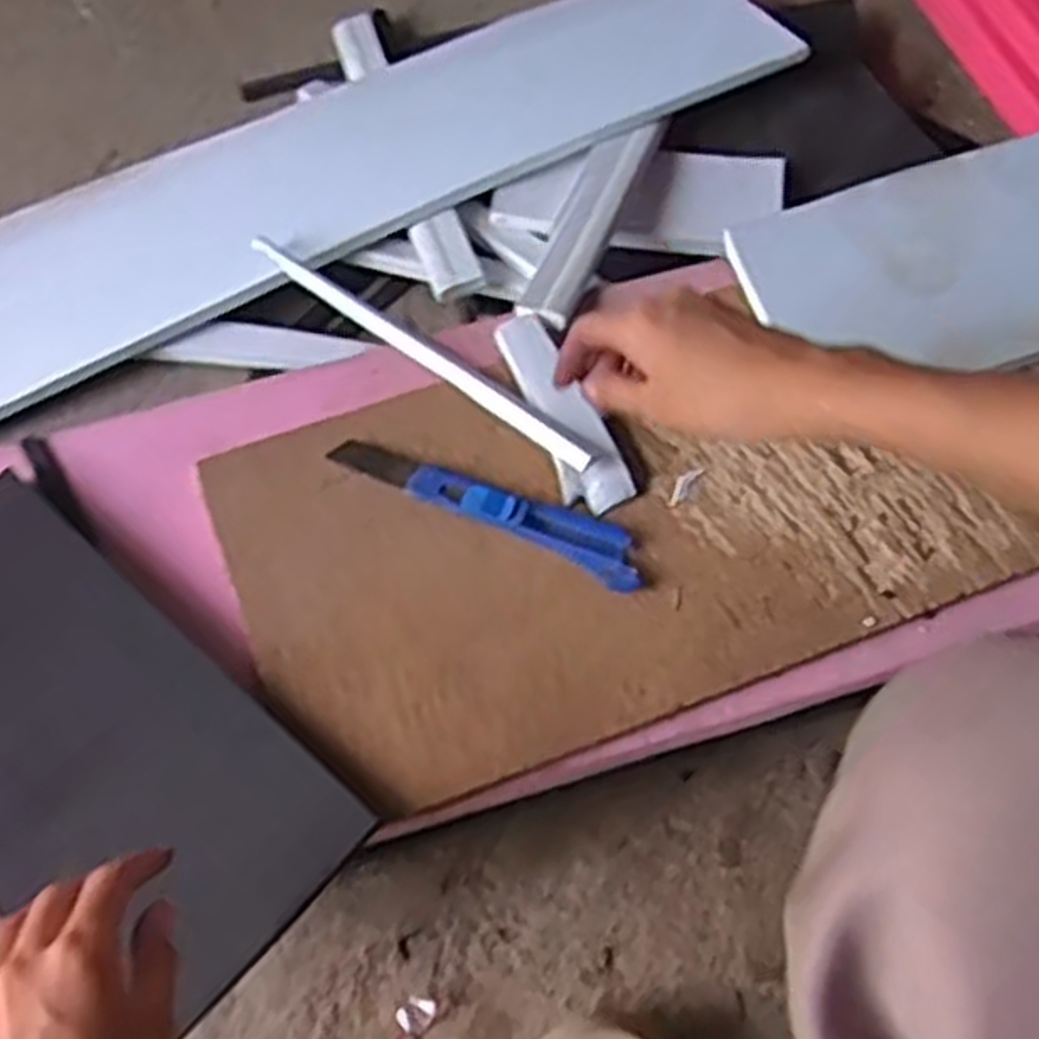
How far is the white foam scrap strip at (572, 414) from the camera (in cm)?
63.6
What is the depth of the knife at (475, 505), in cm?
61.7
